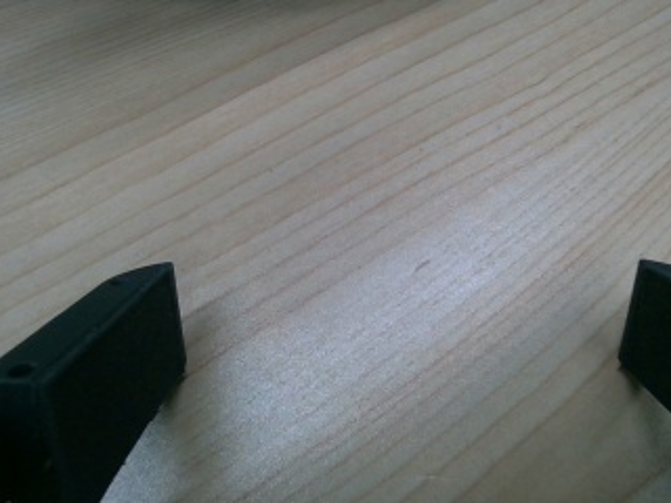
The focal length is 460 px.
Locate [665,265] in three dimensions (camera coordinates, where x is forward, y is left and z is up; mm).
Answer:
(81, -61, -2)

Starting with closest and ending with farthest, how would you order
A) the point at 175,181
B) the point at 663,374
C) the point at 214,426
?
1. the point at 663,374
2. the point at 214,426
3. the point at 175,181

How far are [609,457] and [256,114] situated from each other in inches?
5.11

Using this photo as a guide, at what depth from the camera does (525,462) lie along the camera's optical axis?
0.10 m

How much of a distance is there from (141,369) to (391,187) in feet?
0.26

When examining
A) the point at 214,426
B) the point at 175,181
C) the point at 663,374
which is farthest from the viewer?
the point at 175,181

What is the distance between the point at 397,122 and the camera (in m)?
0.14

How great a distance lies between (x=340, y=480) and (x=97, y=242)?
86 mm

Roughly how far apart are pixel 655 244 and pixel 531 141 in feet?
0.14

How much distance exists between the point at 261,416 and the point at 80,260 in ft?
0.21

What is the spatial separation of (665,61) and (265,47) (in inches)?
5.39

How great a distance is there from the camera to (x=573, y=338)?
0.11 m

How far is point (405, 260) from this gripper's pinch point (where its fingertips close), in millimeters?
8

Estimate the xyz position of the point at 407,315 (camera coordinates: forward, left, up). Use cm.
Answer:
(11.1, -1.8, -1.6)

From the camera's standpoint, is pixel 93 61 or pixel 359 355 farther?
pixel 93 61

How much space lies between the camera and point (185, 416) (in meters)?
0.10

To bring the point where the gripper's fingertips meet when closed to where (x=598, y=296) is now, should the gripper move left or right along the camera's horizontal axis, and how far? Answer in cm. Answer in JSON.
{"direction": "right", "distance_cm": 5.2}

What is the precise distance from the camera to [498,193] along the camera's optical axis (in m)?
0.13

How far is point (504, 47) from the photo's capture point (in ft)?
0.51

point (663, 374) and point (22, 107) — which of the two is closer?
point (663, 374)

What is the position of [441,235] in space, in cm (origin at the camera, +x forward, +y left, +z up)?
(12.1, -2.8, 0.4)

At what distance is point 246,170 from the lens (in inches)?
5.21

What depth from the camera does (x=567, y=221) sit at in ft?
0.40

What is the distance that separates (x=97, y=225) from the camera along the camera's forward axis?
125mm

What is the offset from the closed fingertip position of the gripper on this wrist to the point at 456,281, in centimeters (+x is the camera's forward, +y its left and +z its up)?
(0.2, -1.7, 0.0)

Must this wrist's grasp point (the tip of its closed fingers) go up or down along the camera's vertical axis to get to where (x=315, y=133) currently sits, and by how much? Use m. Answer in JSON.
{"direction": "up", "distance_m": 0.043}

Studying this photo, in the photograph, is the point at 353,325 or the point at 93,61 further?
the point at 93,61
